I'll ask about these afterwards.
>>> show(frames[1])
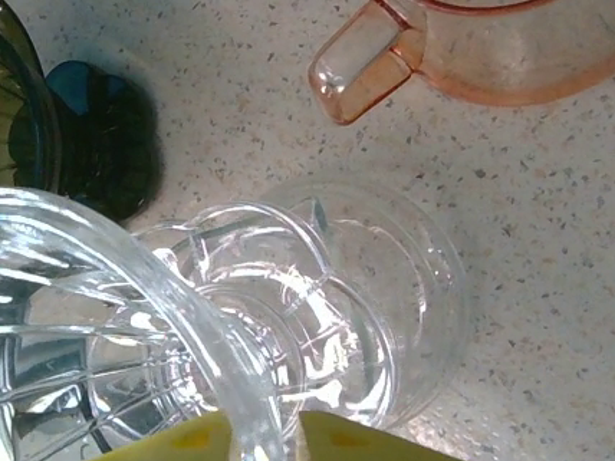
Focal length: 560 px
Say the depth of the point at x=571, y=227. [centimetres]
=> 21.4
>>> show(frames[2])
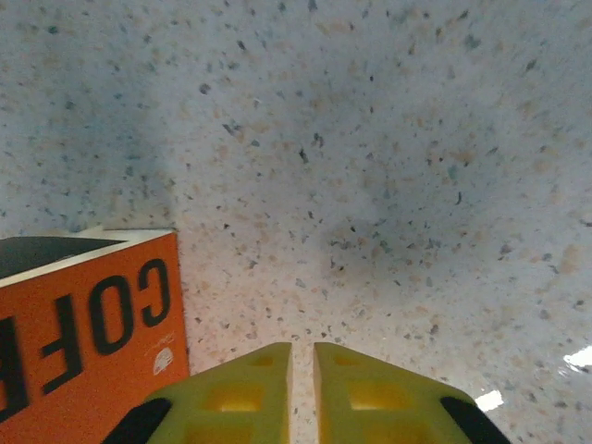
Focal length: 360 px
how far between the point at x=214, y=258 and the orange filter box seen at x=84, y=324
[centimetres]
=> 4.5
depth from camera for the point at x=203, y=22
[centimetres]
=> 11.1
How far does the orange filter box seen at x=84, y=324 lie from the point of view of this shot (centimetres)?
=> 9.4
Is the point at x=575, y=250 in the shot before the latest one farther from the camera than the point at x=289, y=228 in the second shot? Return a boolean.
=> True
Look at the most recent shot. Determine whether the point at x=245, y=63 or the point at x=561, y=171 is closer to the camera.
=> point at x=561, y=171
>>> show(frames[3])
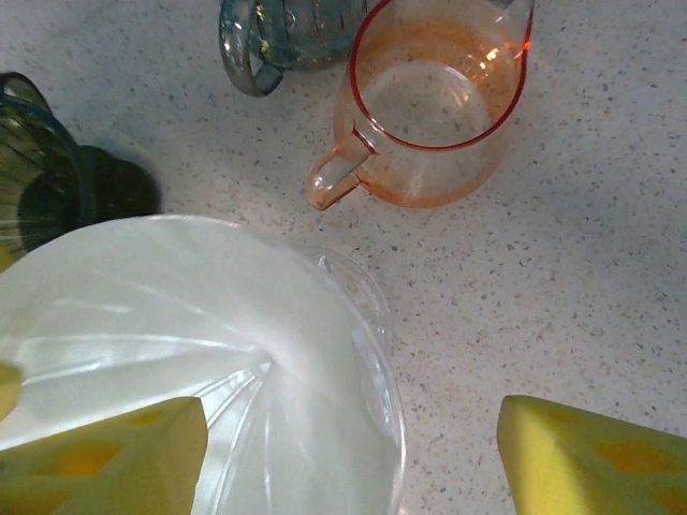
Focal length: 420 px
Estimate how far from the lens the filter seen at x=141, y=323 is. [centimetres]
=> 11.7
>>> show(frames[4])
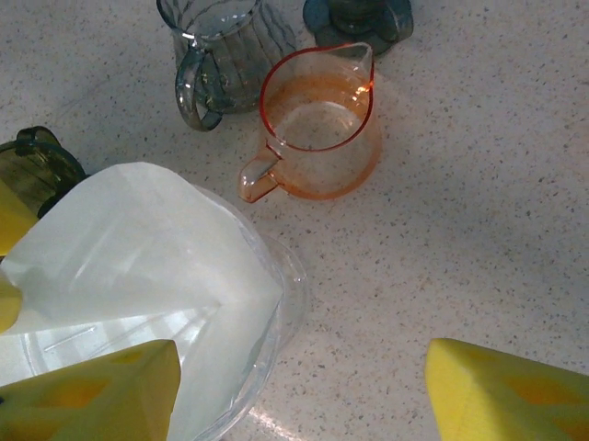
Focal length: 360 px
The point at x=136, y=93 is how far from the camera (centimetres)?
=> 34.7
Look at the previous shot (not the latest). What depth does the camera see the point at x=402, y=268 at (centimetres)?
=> 26.3
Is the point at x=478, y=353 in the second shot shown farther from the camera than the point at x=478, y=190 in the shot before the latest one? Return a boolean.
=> False
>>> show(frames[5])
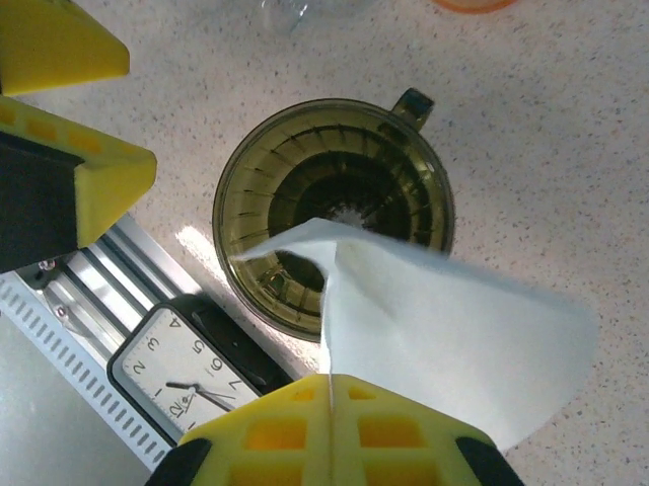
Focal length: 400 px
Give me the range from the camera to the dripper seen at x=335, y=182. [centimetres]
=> 20.9
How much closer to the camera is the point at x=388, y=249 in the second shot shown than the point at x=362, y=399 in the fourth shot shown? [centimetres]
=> 17.6
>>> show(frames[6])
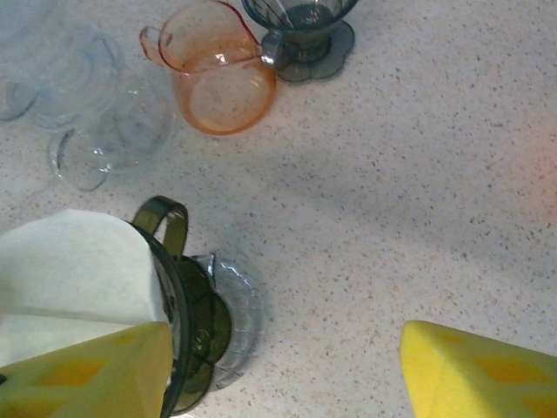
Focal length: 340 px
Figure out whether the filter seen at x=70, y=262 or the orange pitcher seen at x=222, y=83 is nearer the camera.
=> filter
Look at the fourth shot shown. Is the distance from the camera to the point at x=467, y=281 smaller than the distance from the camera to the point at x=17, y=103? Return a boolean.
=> True
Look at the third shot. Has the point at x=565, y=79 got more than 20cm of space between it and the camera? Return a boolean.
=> True
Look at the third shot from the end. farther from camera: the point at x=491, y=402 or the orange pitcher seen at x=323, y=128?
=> orange pitcher seen at x=323, y=128
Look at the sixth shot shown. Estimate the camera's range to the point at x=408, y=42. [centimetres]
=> 35.0
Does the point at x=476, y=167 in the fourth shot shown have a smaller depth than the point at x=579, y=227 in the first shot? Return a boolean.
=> False
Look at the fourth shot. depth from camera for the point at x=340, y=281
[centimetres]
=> 30.0
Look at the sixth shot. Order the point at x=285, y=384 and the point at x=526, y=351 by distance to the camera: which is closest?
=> point at x=526, y=351
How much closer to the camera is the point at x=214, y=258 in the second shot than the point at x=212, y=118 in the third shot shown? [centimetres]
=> 14.7
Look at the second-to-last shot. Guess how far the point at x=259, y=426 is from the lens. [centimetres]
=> 7.0
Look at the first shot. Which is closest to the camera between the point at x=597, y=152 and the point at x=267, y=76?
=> point at x=597, y=152
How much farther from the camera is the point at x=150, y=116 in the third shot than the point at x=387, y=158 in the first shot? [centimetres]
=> 4.0
